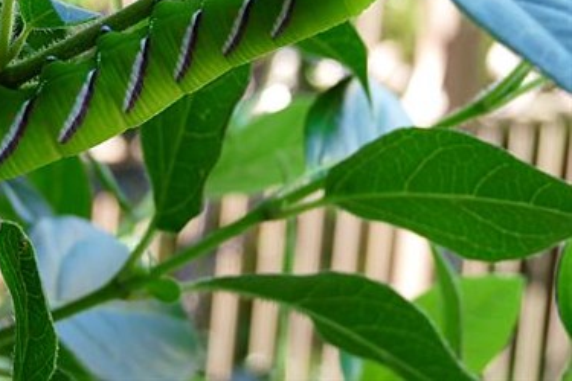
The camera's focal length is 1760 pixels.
Please verify whether the lens is less than 20 centimeters from the green leaf seen at <188, 147>. True or false? Answer: false
Straight-line distance, the green leaf seen at <188, 147> to the spot at pixel <479, 11>? Answer: around 10.3 centimeters
From where the camera sits, does the spot at pixel <433, 186> lie nearer than the spot at pixel <3, 92>? True or false? Answer: false
Please compute the straight-line distance between the spot at pixel <148, 54> and the spot at pixel <3, 92>. Answer: around 2.8 centimeters
Who's closer to the camera, the spot at pixel <148, 54> or the spot at pixel <479, 11>? Answer: the spot at pixel <479, 11>
